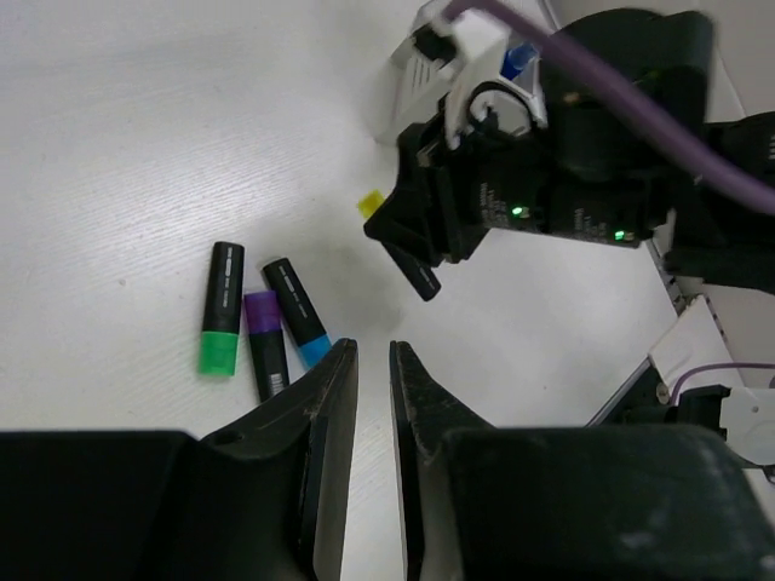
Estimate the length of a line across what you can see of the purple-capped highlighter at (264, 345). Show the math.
True size ~ 2.5 cm
Opposite edges: (251, 348), (284, 343)
Size in pixels = sqrt((284 - 251)**2 + (348 - 343)**2) = 33 px
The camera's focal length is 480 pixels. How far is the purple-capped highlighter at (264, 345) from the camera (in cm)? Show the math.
Depth = focal length * true size / size in pixels = 480 * 2.5 / 33 = 36.4 cm
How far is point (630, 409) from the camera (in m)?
0.600
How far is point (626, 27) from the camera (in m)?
0.196
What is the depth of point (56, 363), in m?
0.311
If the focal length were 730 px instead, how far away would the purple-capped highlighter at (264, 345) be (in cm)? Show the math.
Depth = focal length * true size / size in pixels = 730 * 2.5 / 33 = 55.3 cm
